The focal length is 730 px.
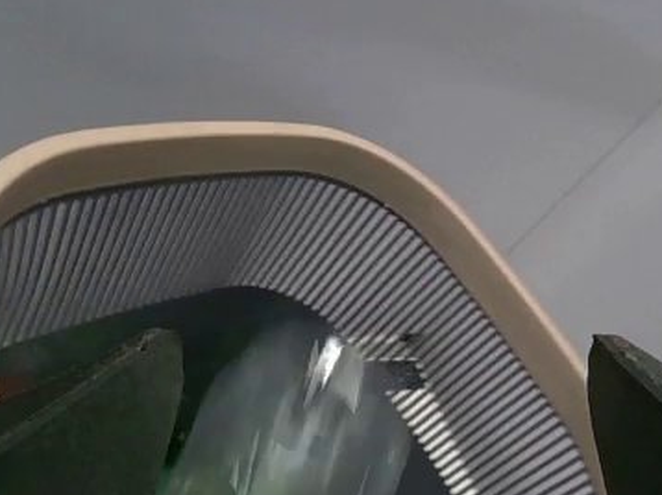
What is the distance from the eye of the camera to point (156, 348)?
0.14m

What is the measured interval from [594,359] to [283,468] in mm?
300

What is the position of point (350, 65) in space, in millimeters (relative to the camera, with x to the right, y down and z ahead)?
(13, -113, 456)

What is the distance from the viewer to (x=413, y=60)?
46.9 centimetres

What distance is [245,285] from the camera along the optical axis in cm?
39.8

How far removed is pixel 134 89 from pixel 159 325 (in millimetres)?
135

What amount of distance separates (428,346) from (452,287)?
0.04 m

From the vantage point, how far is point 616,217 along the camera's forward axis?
2.052 ft

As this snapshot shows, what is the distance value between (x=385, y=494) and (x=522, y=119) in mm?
303

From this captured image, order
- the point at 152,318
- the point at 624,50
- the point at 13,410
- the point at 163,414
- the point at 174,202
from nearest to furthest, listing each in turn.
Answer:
the point at 13,410 → the point at 163,414 → the point at 174,202 → the point at 152,318 → the point at 624,50

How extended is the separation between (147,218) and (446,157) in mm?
305

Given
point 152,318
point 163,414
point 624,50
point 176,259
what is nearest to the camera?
point 163,414

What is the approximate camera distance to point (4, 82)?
38.9 cm

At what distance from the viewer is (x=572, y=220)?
66.2 cm

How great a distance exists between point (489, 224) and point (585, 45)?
20.1cm

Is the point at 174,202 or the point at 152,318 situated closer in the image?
the point at 174,202

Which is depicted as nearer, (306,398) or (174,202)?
(174,202)

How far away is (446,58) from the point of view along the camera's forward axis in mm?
476

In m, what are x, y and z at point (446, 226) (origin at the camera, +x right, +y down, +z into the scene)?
(0.061, -0.011, 0.378)

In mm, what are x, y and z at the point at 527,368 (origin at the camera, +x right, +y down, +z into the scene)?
(101, 62, 361)

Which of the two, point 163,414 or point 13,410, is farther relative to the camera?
point 163,414

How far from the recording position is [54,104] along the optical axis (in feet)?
1.34

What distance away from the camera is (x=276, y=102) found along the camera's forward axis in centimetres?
46.1
